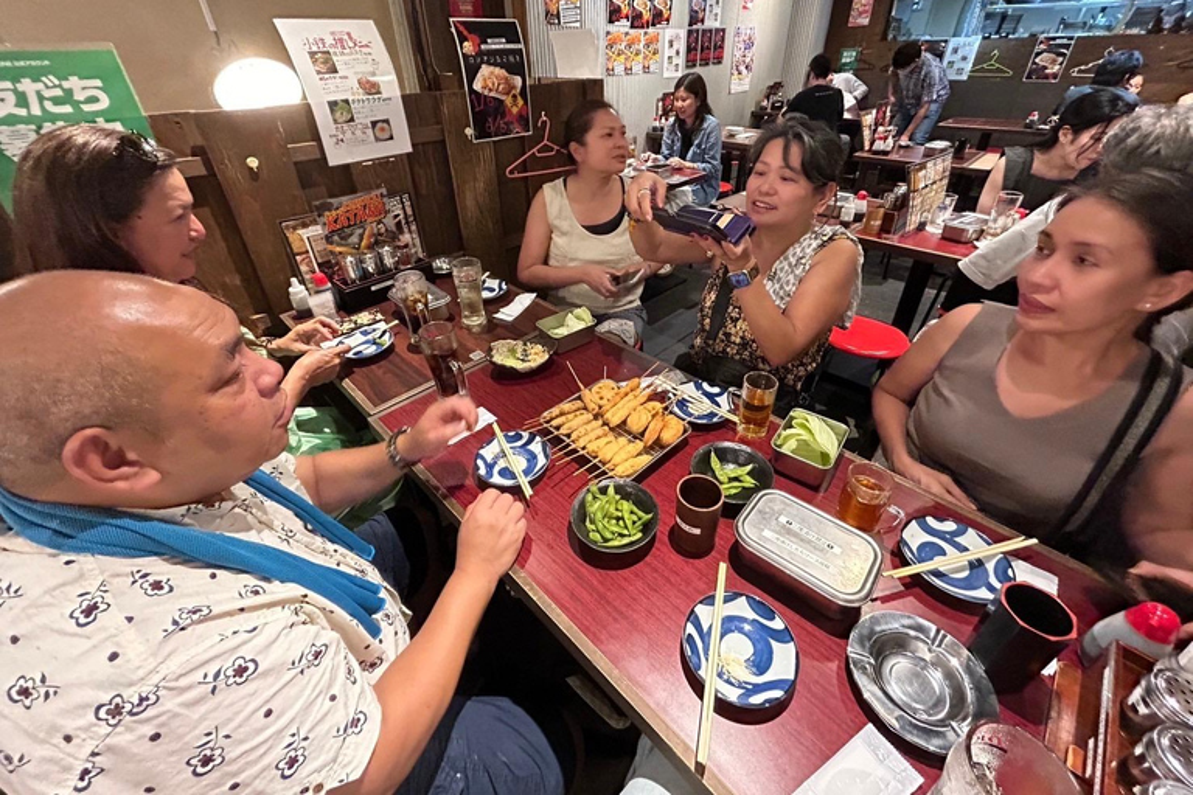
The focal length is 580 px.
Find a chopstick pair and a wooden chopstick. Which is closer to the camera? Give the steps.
Chopstick pair: at (962, 558), depth ≈ 61.6 cm
Wooden chopstick: at (710, 674), depth ≈ 53.8 cm
Comparison: 53.8 < 61.6
Answer: wooden chopstick
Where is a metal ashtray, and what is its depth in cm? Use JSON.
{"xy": [918, 679], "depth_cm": 55.4}
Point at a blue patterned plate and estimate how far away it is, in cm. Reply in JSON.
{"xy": [744, 651], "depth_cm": 57.0}
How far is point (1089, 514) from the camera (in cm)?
75.8
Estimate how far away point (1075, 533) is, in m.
0.783
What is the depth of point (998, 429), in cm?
79.9
